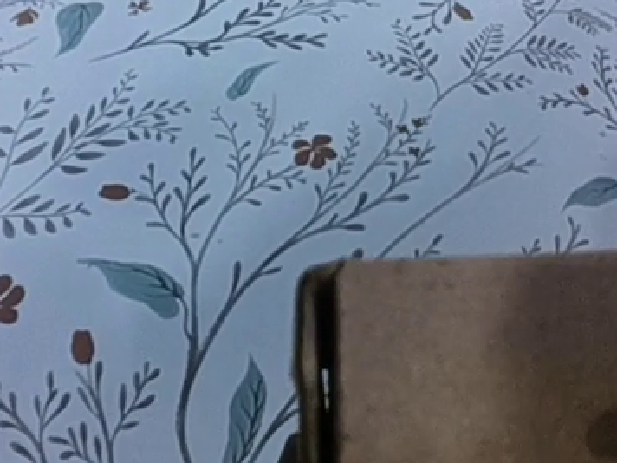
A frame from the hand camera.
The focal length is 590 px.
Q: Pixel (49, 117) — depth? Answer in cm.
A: Roughly 18.5 cm
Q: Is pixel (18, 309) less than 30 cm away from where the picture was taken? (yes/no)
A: Yes
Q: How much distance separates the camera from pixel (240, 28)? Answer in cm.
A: Roughly 21.5 cm
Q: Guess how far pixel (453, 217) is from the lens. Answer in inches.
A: Roughly 6.8 in
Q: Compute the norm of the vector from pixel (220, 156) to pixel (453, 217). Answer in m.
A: Roughly 0.073 m
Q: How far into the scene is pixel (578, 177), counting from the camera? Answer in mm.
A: Roughly 183 mm
